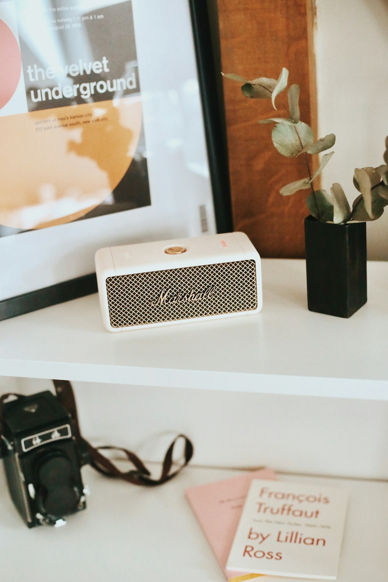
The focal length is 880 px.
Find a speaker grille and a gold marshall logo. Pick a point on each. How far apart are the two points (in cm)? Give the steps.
Speaker grille: at (183, 290), depth ≈ 84.5 cm
Gold marshall logo: at (183, 296), depth ≈ 84.8 cm
Difference in the image plane ≈ 0.6 cm
Depth difference = 84.8 − 84.5 = 0.3 cm
Total distance = √(difference in the image plane² + depth difference²) = √(0.6² + 0.3²) = 0.7 cm
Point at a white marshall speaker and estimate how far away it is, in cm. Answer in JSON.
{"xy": [178, 281], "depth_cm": 84.1}
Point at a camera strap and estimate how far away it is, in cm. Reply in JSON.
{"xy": [131, 457], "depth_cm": 113.4}
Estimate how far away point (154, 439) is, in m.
1.160
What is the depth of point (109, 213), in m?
0.933
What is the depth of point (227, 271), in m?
0.846
